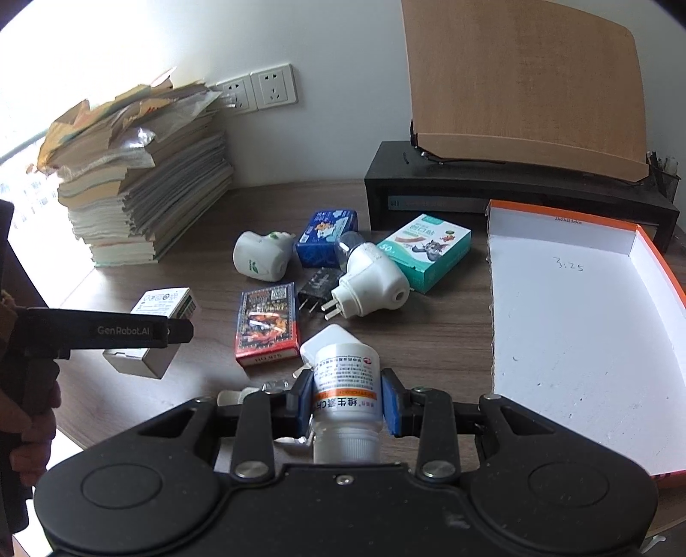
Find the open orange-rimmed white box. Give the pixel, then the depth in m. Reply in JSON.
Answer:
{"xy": [570, 326], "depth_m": 0.250}

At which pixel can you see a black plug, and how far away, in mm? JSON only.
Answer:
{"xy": [315, 293], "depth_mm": 307}

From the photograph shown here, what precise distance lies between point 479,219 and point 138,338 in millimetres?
429

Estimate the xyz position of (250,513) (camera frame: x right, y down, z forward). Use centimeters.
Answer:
(-1.6, 3.7, 4.4)

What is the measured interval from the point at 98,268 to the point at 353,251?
0.550 m

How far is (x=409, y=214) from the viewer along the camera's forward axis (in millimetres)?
448

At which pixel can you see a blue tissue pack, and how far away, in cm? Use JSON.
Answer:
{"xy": [328, 238], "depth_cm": 36.4}

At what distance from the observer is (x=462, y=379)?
238 mm

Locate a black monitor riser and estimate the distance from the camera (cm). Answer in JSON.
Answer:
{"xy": [506, 188], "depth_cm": 33.8}

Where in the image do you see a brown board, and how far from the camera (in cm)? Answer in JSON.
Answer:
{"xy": [528, 81], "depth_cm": 30.7}

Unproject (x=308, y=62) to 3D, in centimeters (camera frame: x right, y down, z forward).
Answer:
(-6.7, -43.2, 45.9)

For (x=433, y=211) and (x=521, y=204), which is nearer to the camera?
(x=521, y=204)

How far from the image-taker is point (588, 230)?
1.043 feet

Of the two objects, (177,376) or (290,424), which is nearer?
(290,424)

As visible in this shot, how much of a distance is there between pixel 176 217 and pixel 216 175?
151 millimetres

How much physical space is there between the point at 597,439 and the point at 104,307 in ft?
2.024

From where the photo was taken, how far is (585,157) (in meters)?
0.319

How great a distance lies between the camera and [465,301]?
30.3 centimetres

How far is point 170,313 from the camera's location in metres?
0.217

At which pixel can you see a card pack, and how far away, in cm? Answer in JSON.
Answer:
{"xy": [266, 324], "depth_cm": 28.7}

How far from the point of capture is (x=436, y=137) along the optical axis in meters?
0.374

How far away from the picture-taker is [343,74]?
465mm

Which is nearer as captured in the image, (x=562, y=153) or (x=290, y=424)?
(x=290, y=424)
